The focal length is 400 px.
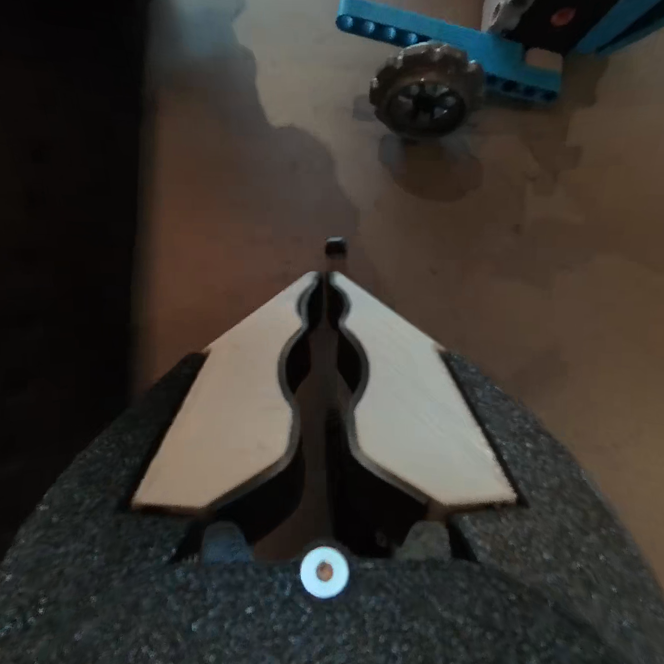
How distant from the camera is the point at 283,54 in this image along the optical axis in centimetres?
16.8

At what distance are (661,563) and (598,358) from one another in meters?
0.07

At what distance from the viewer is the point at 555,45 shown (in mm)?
146

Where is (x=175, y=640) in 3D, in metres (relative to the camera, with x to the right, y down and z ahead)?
(-0.018, 0.035, 0.047)

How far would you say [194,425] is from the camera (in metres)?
0.08

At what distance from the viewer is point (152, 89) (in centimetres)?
16.9

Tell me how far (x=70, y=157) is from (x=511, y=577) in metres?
0.18

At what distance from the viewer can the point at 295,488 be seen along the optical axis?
0.249 feet

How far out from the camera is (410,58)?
0.407 ft

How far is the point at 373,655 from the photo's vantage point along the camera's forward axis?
46 millimetres

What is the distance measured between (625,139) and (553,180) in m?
0.03

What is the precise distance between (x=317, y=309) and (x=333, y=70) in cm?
11.1

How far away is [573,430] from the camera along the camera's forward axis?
144mm

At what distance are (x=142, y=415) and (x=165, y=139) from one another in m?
0.14

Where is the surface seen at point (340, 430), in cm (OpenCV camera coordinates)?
(0.3, 3.6, 14.8)

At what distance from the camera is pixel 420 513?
2.60 inches

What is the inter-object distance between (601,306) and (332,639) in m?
0.15

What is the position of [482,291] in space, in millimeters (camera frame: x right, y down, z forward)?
(57, -16, 152)
